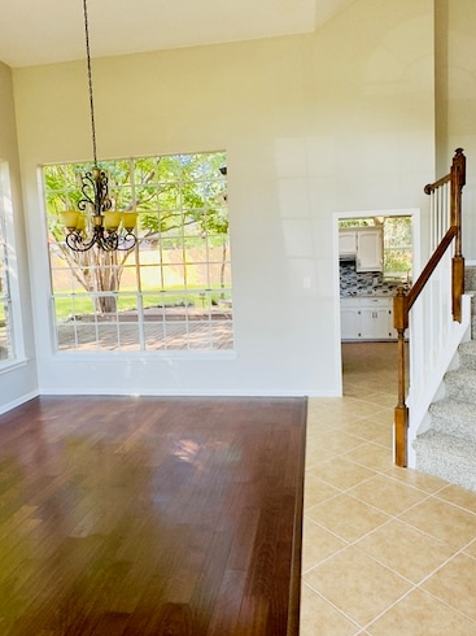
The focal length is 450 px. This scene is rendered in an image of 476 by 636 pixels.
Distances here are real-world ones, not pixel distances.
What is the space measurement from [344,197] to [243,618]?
149 inches

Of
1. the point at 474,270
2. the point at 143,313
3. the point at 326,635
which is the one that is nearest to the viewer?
the point at 326,635

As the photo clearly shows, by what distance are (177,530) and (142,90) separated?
4370 mm

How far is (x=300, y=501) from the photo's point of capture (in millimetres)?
2850

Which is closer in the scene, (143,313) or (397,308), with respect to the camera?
(397,308)

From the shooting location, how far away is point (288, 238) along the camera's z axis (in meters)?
4.74

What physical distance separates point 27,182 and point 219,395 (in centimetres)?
330

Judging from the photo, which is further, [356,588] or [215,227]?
[215,227]

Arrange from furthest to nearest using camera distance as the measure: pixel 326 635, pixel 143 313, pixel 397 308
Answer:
pixel 143 313 → pixel 397 308 → pixel 326 635

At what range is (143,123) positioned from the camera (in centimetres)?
486

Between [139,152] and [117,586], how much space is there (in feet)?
13.6

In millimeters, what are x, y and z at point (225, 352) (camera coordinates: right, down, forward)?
(-144, 375, 5070)

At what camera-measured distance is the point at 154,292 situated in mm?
5214

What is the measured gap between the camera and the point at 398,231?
810 centimetres

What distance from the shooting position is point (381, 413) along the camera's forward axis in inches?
166

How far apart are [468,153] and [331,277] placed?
1997 millimetres

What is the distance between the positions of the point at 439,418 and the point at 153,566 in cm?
201

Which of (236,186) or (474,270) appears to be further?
(236,186)

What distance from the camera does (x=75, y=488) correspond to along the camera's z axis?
10.4 ft

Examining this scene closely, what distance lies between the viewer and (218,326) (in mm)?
5177

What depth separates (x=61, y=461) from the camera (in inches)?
142

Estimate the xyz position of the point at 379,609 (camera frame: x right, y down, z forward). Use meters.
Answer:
(0.60, 1.24, 1.96)

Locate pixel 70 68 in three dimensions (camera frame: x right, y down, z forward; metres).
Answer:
(-1.85, -2.77, 4.87)
